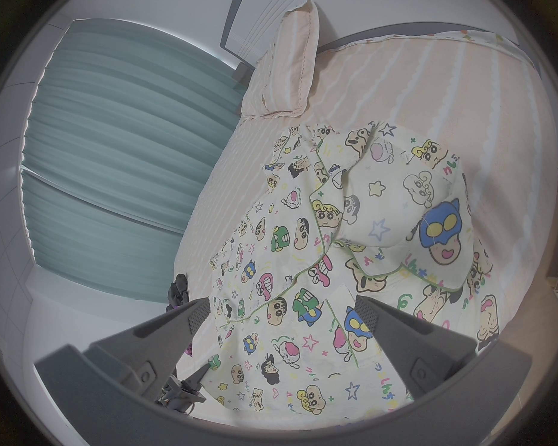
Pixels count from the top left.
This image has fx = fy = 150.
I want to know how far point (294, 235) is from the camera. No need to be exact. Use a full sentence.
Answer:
The depth of point (294, 235) is 10in.
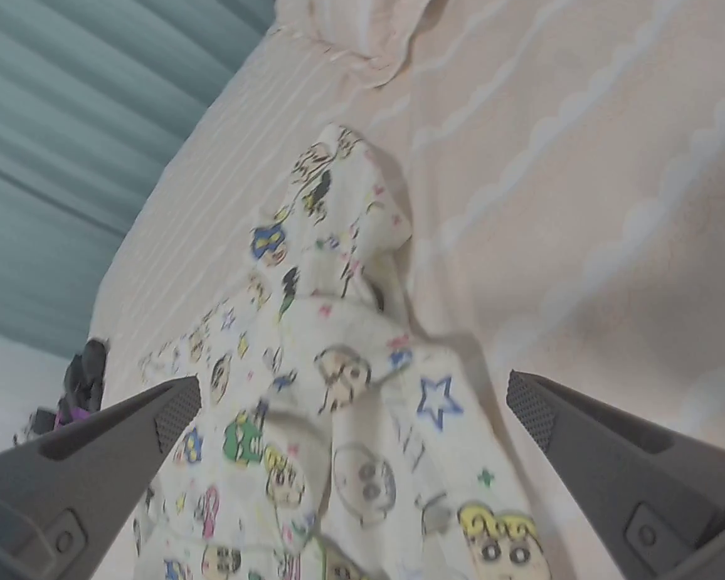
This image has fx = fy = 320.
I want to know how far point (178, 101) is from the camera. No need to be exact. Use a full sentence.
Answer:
The depth of point (178, 101) is 44in.
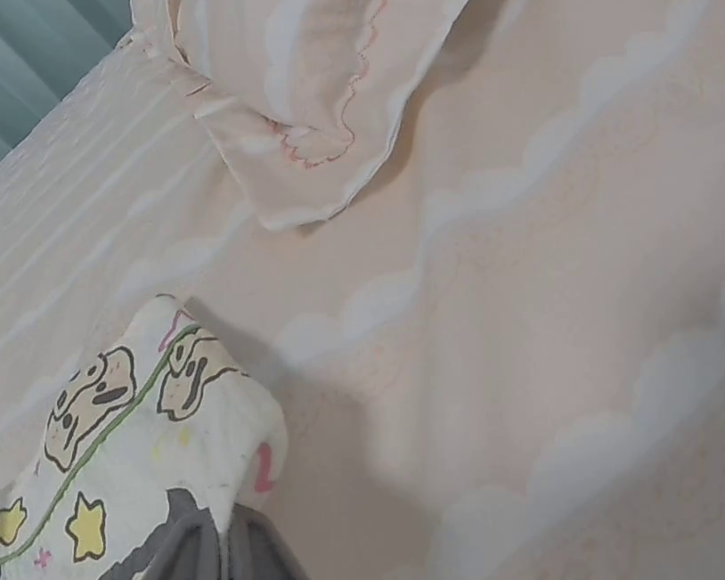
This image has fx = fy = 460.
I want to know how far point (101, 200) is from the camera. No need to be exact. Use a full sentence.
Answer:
The depth of point (101, 200) is 11in.
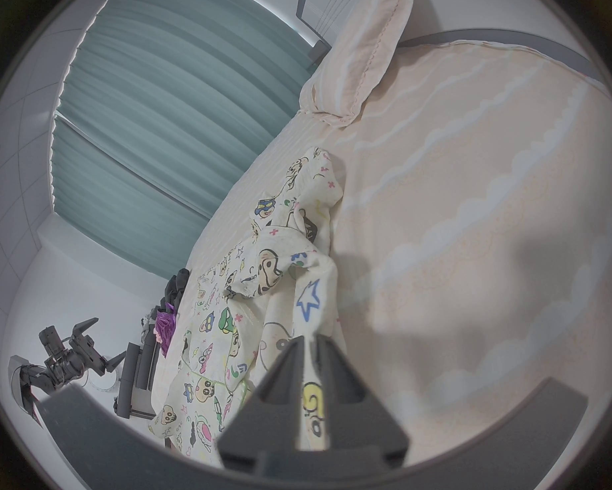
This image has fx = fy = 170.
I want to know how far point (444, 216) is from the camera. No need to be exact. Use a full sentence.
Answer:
The depth of point (444, 216) is 3in.
